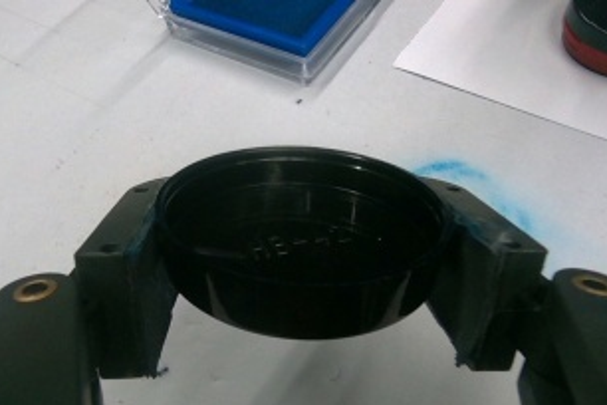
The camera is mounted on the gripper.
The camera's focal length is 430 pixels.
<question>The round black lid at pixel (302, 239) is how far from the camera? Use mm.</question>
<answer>101 mm from the camera.</answer>
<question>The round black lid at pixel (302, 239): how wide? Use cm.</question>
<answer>That'd be about 5.7 cm.</answer>
